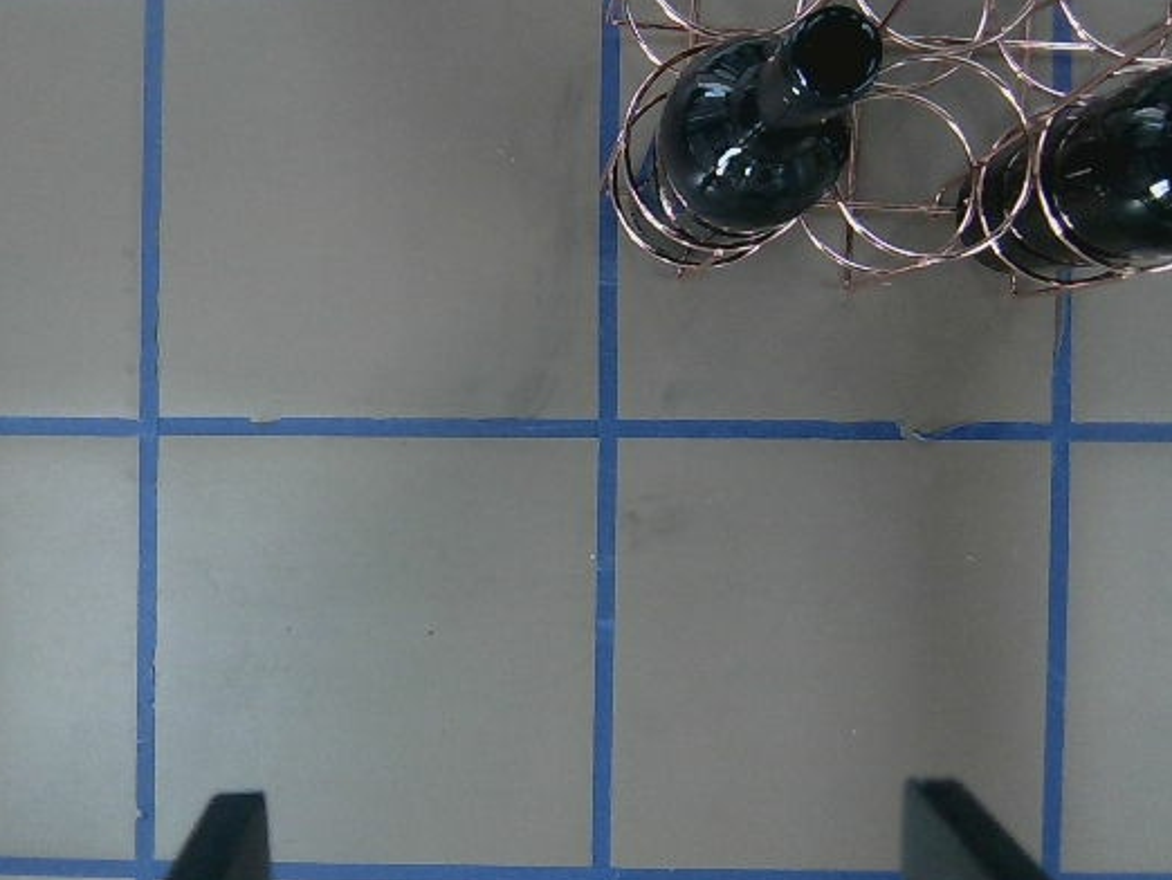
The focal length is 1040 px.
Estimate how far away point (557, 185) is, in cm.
54.7
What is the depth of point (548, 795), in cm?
55.2
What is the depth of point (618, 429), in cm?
54.9
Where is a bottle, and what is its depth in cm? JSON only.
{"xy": [753, 133], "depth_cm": 35.7}
